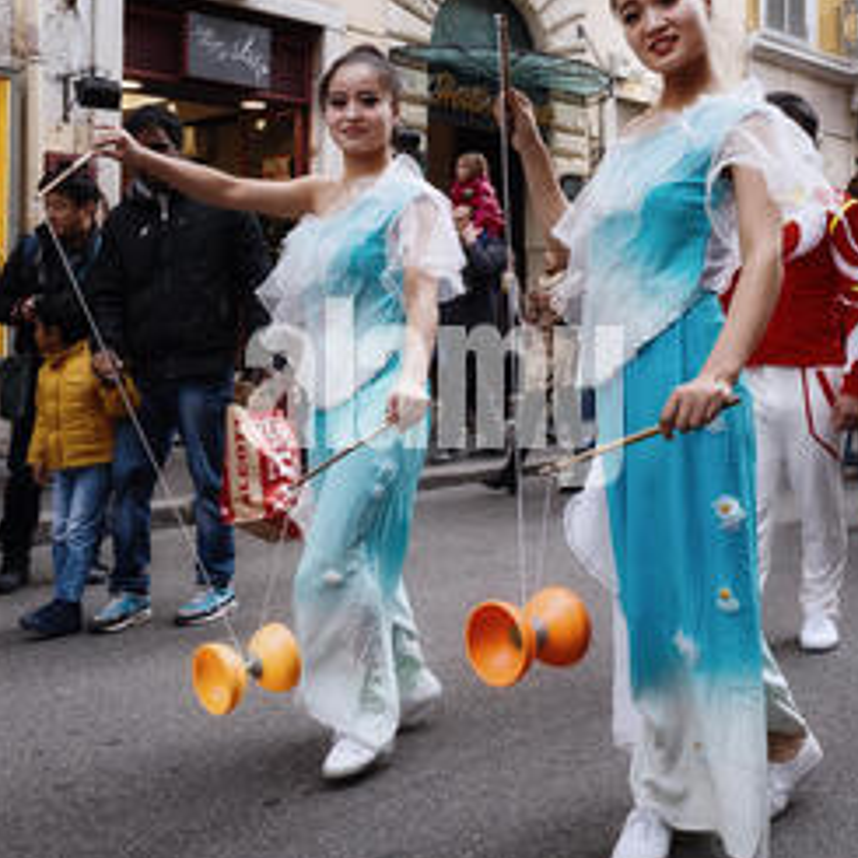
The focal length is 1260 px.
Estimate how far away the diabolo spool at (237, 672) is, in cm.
275.0
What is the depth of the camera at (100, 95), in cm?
344.3
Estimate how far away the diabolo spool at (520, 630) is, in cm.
259.4
